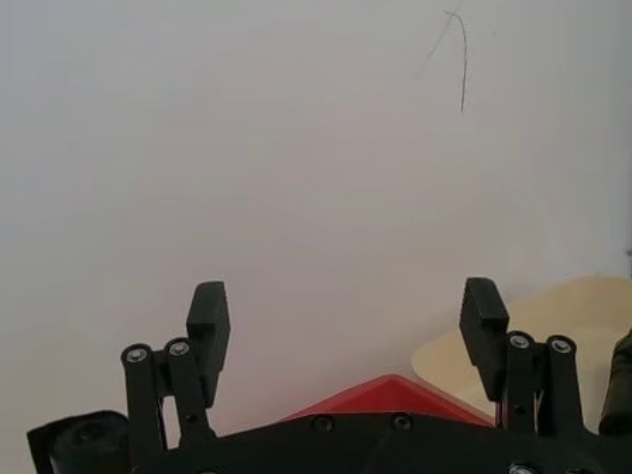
<question>Need to know the nearer one: the surface at x=58, y=330 or the surface at x=429, y=466. Format: JSON</question>
<answer>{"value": "surface at x=429, y=466"}</answer>
<question>Of the two, the surface at x=0, y=469 and the surface at x=256, y=72, which is closest to the camera? Format: JSON</question>
<answer>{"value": "surface at x=0, y=469"}</answer>
<question>Estimate how far from the lens the surface at x=201, y=107 is. (Unit: inches) Format: JSON</question>
<answer>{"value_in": 19}</answer>
<question>From where this photo was taken, how far away is the surface at x=184, y=195, in inches? Format: JSON</question>
<answer>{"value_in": 19}</answer>
